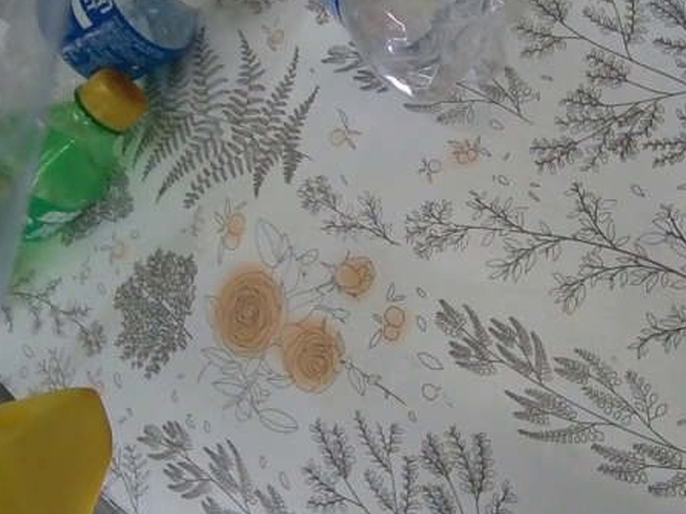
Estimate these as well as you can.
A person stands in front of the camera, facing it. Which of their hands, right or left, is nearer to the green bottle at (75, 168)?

Right

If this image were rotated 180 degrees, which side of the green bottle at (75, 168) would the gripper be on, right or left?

Left

